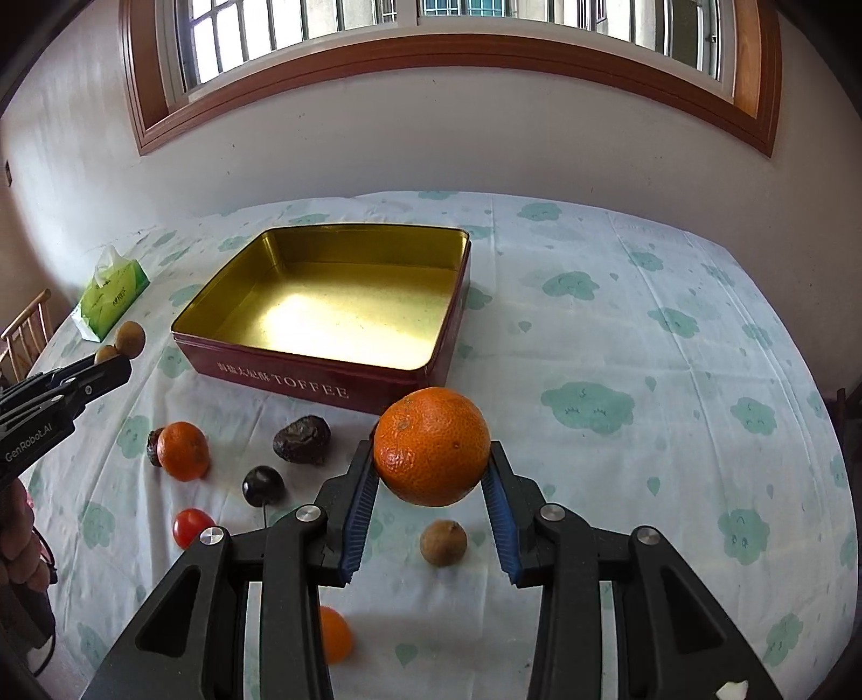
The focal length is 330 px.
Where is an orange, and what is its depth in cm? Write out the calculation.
Position in the image: (432, 438)
Edge pixels: (379, 474), (485, 421)
Size in pixels = sqrt((485 - 379)^2 + (474 - 421)^2) = 119 px
Actual size ≈ 3.8 cm
Depth = focal length * actual size / size in pixels = 330 * 3.8 / 119 = 10.5 cm
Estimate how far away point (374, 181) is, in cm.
57.7
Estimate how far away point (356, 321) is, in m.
0.28
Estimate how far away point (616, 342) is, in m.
0.26
